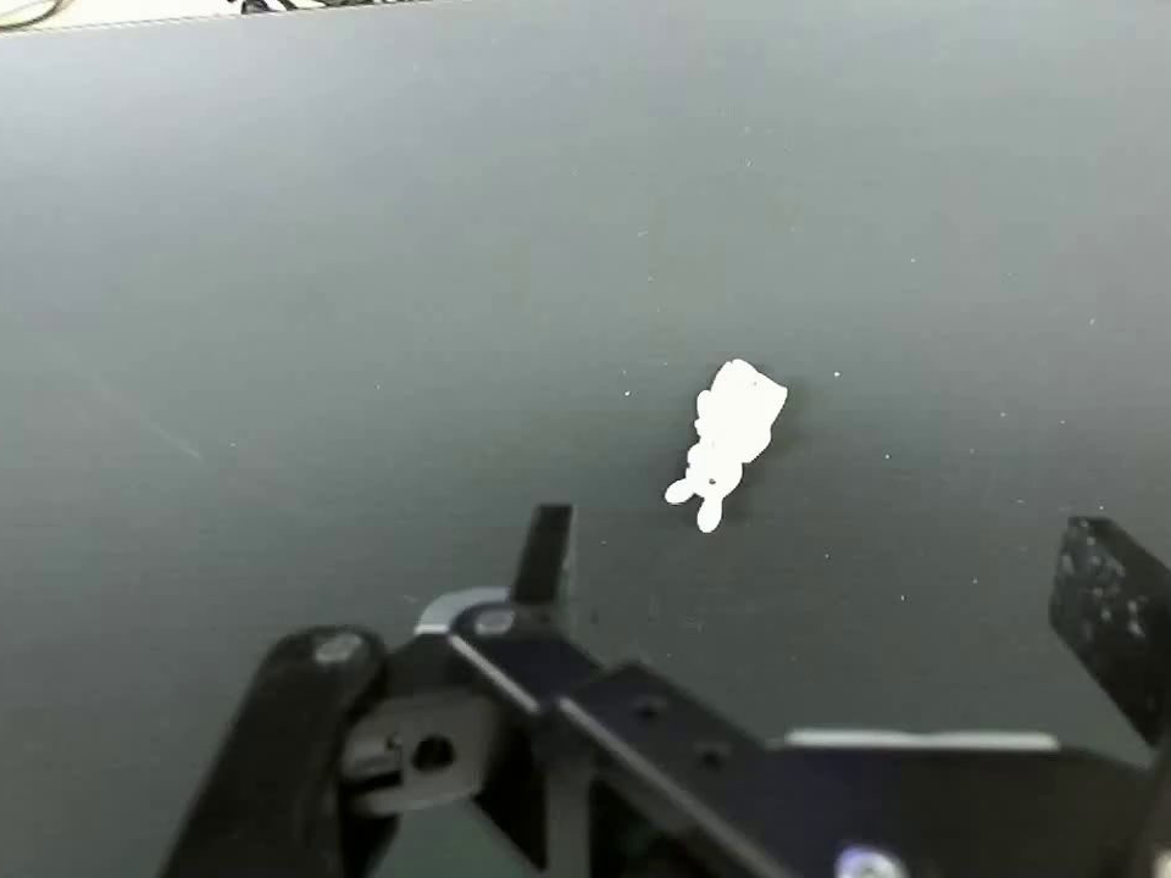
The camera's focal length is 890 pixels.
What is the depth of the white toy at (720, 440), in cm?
54.8
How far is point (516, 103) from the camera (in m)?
0.473
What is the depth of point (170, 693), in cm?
58.9
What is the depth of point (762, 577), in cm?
55.8
